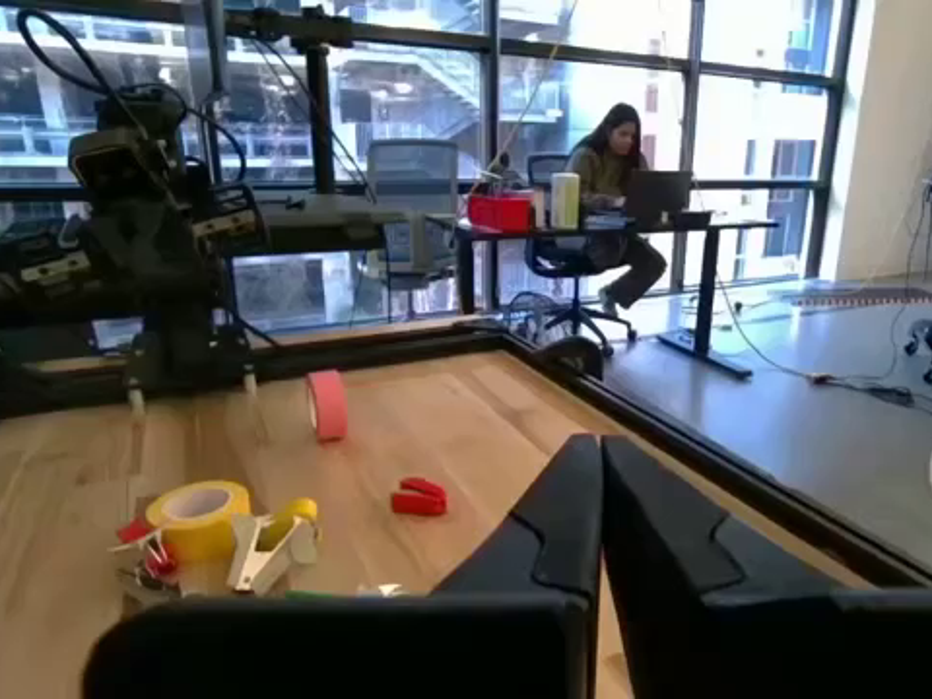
- How wide is the tape roll at (195, 507) where the fingers would close on it (cm)? Format: JSON
- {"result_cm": 5.0}
- Estimate the distance from the camera to the tape roll at (195, 507). Measure in cm. Format: JSON
- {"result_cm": 42.8}
